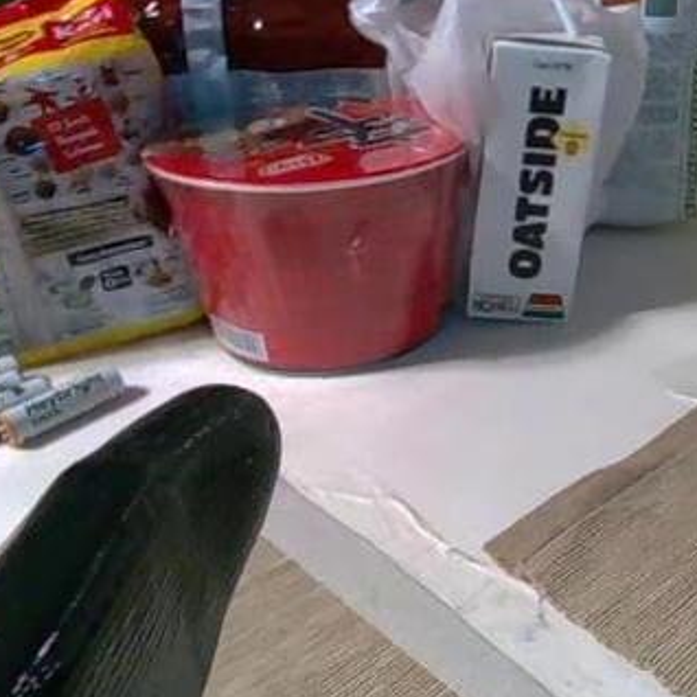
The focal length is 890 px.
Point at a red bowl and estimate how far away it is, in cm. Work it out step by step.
Position in the image: (314, 215)
Edges: (195, 271), (458, 203)
Apparent span = sqrt((458 - 195)^2 + (271 - 203)^2) = 272 px
Actual span: about 10.7 cm
Depth = focal length * actual span / apparent span = 890 * 10.7 / 272 = 35.0 cm
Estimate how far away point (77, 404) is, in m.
0.332
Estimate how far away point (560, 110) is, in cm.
34.4
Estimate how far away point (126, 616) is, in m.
0.065
